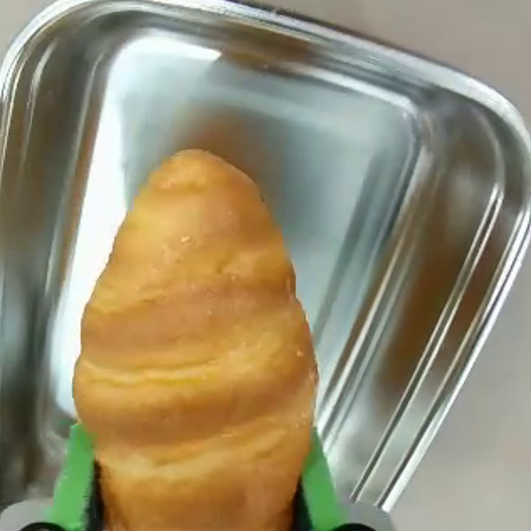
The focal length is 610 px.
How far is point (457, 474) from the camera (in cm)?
24.0
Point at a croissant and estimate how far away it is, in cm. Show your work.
Location: (194, 348)
Edge pixels: (72, 379), (313, 405)
Span in pixels = sqrt((313 - 72)^2 + (405 - 379)^2) = 242 px
Physical span: about 5.0 cm
Distance from the camera = focal length * physical span / span in pixels = 610 * 5.0 / 242 = 12.6 cm
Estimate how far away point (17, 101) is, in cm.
12.7
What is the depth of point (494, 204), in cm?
14.1
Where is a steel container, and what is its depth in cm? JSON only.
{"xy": [437, 197], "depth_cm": 17.3}
